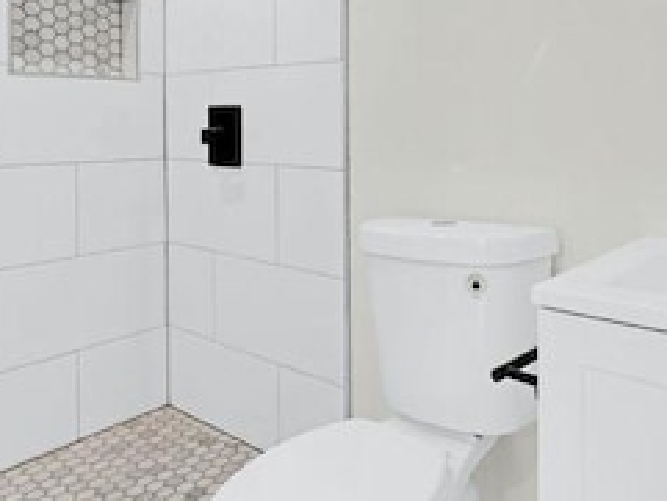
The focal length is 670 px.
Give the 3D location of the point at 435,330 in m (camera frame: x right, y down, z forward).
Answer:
(0.21, 0.14, 1.32)

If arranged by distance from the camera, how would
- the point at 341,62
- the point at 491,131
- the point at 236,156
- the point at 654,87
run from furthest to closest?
the point at 236,156
the point at 341,62
the point at 491,131
the point at 654,87

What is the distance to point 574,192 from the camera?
4.24ft

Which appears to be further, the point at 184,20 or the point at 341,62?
the point at 184,20

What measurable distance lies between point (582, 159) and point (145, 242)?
151 cm

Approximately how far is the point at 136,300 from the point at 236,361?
410mm

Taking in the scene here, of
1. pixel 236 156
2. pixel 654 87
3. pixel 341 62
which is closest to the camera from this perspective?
pixel 654 87

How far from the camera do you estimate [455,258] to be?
127 cm

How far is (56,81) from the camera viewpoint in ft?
6.65

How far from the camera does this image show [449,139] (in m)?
1.49

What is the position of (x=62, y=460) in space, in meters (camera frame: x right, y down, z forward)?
(-0.73, 0.55, 2.16)

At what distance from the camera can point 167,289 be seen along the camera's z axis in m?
2.38

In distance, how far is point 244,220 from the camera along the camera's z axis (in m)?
2.05

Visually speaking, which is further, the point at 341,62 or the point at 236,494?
the point at 341,62

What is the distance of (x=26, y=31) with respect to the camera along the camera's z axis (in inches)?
78.3

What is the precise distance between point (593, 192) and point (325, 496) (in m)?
0.72

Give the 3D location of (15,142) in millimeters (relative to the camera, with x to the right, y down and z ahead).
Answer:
(-871, -327, 1983)

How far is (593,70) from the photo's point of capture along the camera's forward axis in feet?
3.99

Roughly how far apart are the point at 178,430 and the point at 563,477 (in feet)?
5.33

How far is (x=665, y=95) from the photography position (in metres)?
1.12

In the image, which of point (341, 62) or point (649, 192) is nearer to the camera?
point (649, 192)

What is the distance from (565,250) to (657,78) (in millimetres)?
387

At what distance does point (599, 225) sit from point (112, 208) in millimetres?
1529
